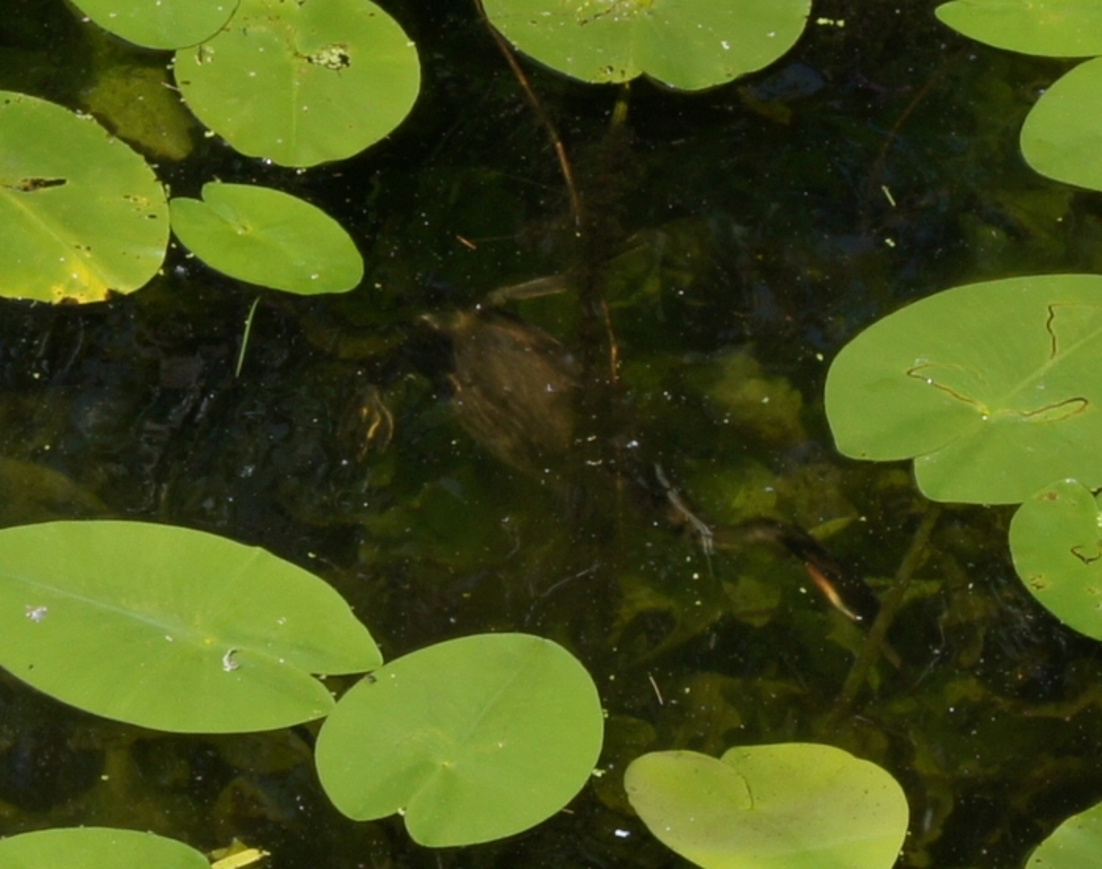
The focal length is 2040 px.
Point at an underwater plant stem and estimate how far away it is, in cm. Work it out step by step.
Pixel: (885, 616)
Edges: (833, 723), (937, 504)
Size in pixels = sqrt((937 - 833)**2 + (723 - 504)**2) = 242 px
Real size ~ 15.0 cm
Depth = focal length * real size / size in pixels = 2040 * 15.0 / 242 = 126.4 cm
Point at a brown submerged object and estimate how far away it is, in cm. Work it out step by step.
Pixel: (543, 433)
Edges: (424, 320), (874, 616)
Size in pixels = sqrt((874 - 424)**2 + (616 - 320)**2) = 539 px
Real size ~ 35.1 cm
Depth = focal length * real size / size in pixels = 2040 * 35.1 / 539 = 132.8 cm
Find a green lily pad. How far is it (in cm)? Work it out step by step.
Pixel: (465, 739)
Edges: (320, 770), (600, 710)
Size in pixels = sqrt((600 - 320)**2 + (770 - 710)**2) = 286 px
Real size ~ 16.5 cm
Depth = focal length * real size / size in pixels = 2040 * 16.5 / 286 = 117.7 cm
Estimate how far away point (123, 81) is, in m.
1.441
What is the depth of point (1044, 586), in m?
1.242
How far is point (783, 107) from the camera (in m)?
1.479
